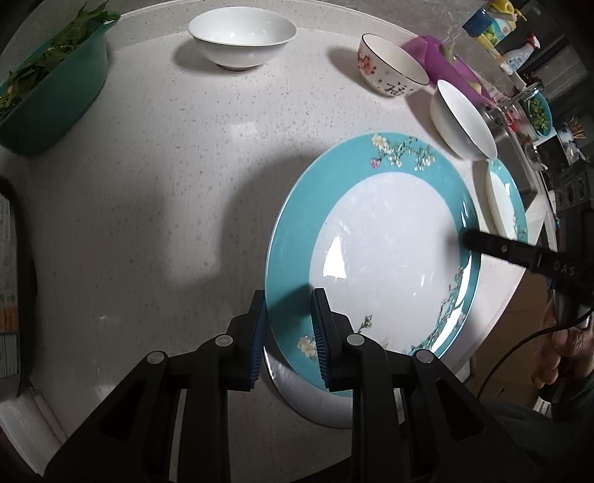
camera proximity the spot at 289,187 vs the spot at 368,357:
spot at 368,357
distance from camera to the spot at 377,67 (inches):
10
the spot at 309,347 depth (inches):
5
